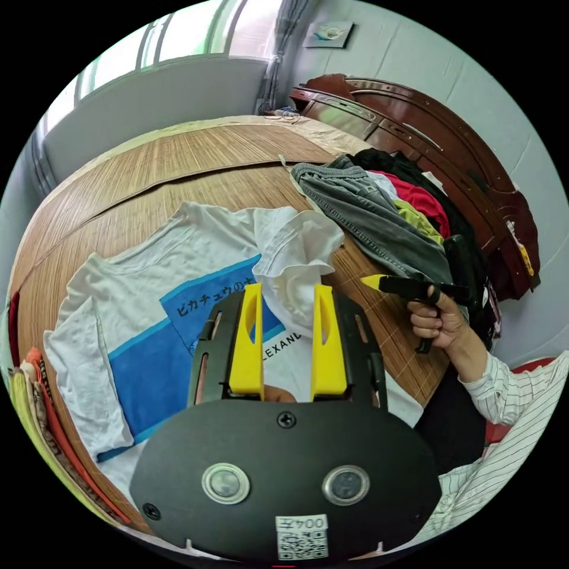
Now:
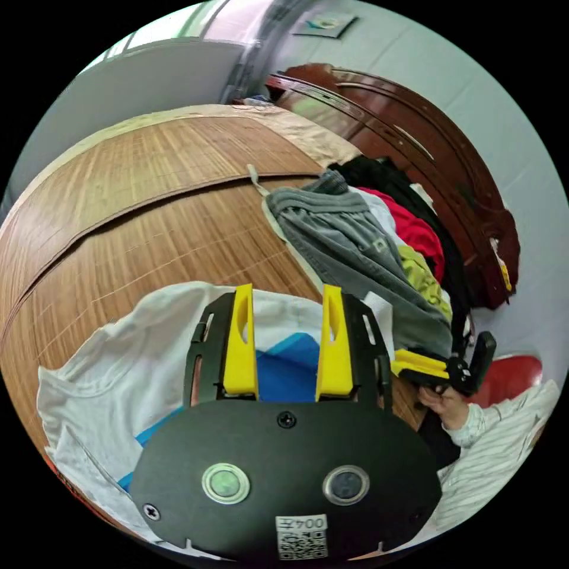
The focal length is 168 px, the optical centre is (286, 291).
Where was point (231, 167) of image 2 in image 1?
[266, 155]
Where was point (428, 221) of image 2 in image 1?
[431, 192]
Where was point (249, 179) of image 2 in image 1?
[279, 162]
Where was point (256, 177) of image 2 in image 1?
[284, 161]
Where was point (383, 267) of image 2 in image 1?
[378, 204]
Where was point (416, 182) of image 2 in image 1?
[427, 170]
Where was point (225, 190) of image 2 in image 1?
[263, 168]
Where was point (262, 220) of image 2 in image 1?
[289, 185]
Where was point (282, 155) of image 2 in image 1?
[306, 151]
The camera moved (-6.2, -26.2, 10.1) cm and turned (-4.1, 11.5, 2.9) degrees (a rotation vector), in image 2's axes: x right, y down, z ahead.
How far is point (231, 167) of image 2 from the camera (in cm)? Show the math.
Same point in image 1: (266, 155)
Lens distortion: too large to triangulate
Depth by eye ≈ 48.1 cm
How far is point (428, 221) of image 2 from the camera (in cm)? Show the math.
Same point in image 1: (431, 192)
Lens distortion: too large to triangulate
Depth by eye ≈ 55.5 cm
